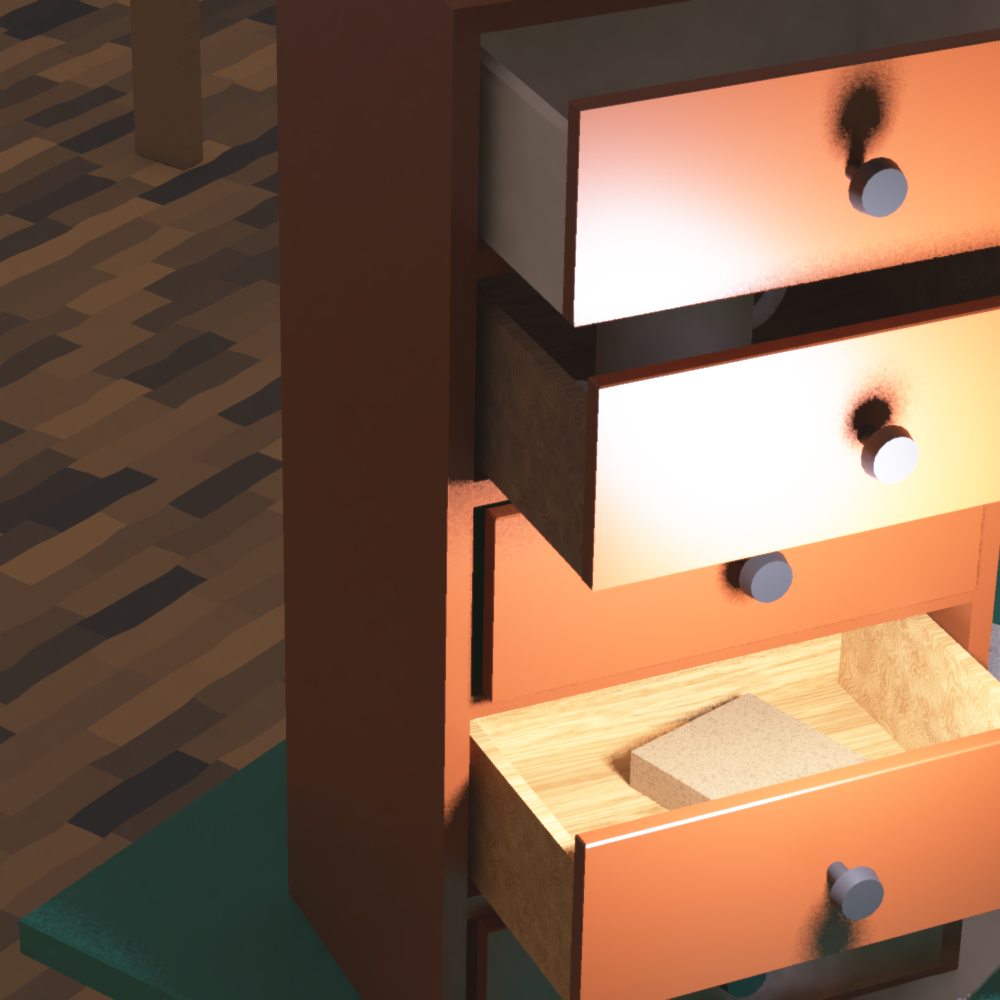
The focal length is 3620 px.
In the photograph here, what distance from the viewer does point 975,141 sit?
1.677m

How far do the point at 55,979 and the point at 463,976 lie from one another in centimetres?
140.8

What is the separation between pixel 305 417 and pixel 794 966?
1.331 feet

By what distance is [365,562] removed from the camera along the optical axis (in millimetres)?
1882

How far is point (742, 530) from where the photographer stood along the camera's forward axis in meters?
1.688

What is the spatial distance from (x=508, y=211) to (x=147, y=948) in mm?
592

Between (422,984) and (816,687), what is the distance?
0.298 m

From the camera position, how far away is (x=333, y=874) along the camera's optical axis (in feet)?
6.665

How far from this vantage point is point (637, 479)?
1648 millimetres

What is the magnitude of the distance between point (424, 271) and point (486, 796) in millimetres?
290

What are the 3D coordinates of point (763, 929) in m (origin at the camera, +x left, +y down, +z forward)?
(-0.132, 0.215, 1.811)

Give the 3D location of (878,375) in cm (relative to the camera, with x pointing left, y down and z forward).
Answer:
(-17.6, -5.8, 168.0)

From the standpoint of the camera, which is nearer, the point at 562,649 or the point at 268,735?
the point at 562,649

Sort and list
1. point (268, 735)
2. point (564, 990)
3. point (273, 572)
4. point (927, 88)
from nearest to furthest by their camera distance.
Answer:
point (927, 88)
point (564, 990)
point (268, 735)
point (273, 572)

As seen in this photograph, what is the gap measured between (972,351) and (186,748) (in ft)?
6.494

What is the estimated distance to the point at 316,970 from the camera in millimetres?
2055

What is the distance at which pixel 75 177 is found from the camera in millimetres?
4757

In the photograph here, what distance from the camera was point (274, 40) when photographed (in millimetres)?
5180

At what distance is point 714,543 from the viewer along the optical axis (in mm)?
1685

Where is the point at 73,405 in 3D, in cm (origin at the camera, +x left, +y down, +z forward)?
(49.5, -11.0, 420.2)

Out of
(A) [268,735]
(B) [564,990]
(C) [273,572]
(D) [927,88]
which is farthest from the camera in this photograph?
(C) [273,572]

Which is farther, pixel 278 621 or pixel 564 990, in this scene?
pixel 278 621
